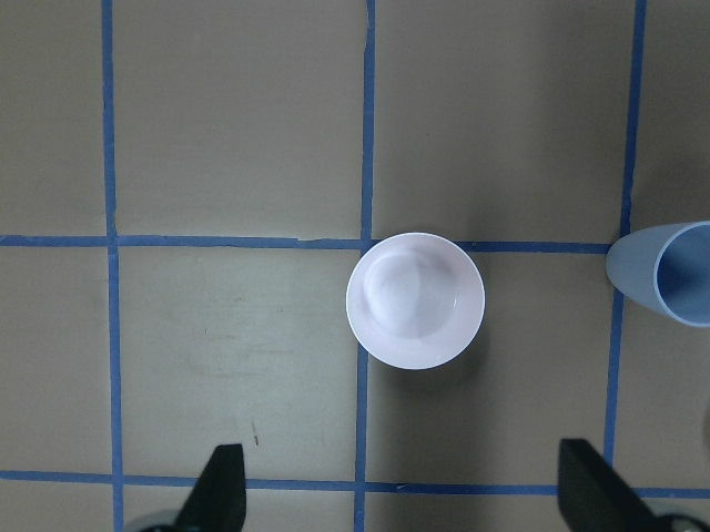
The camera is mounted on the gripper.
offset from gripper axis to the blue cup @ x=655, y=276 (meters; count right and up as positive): +0.210, +0.027
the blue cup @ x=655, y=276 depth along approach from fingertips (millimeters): 227
